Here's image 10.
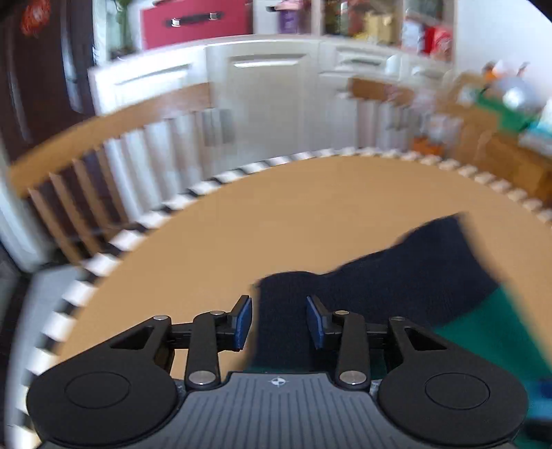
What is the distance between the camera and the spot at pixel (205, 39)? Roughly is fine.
26 inches
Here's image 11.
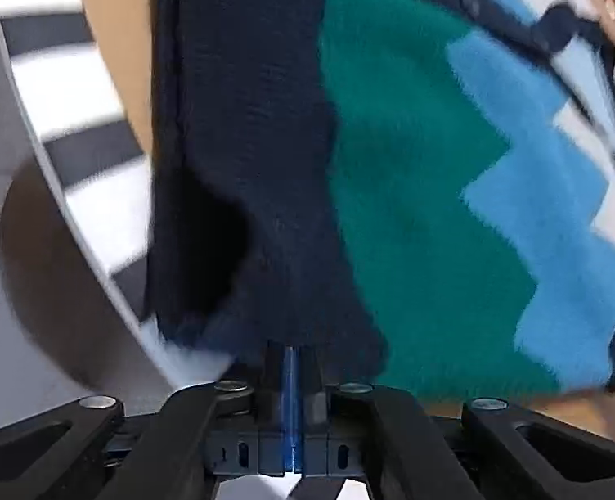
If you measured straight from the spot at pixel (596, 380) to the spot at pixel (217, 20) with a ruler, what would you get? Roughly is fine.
12 inches
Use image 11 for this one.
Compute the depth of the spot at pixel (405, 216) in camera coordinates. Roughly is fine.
10 inches
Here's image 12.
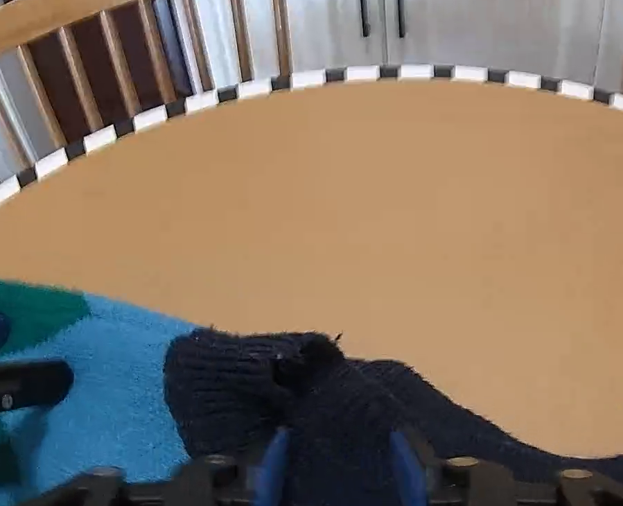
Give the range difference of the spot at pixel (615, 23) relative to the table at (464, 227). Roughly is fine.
23 inches
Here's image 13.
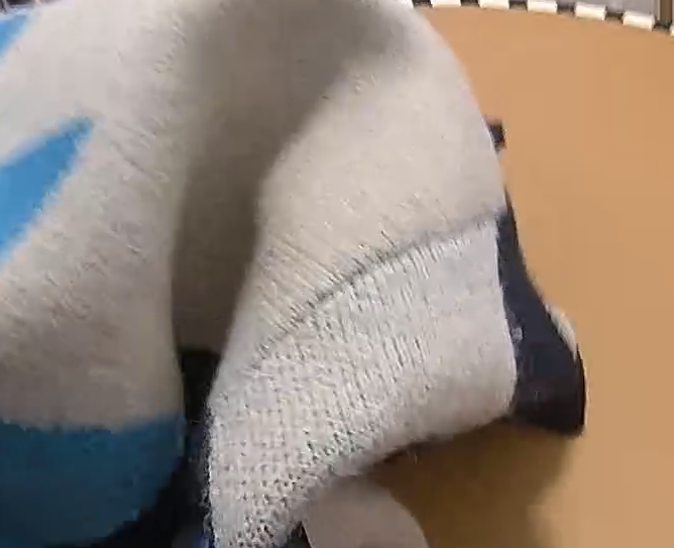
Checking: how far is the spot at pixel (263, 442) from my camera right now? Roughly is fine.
4 inches
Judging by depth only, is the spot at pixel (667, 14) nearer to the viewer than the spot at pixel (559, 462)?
No
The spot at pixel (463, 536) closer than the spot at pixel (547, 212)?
Yes
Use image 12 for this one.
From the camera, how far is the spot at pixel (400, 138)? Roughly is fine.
12 inches
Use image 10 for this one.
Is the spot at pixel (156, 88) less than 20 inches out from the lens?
No
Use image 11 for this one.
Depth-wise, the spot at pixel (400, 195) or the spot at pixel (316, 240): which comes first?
The spot at pixel (316, 240)
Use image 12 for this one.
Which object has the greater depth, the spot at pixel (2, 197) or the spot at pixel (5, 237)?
The spot at pixel (2, 197)
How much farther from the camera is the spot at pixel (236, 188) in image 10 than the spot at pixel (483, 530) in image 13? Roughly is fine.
3 inches
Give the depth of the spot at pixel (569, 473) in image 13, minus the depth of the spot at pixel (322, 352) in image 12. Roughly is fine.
4 inches
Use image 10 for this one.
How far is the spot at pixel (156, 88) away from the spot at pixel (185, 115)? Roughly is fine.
17 inches
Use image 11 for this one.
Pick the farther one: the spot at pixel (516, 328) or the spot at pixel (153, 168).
The spot at pixel (516, 328)
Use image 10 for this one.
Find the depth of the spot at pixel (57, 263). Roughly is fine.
49 inches
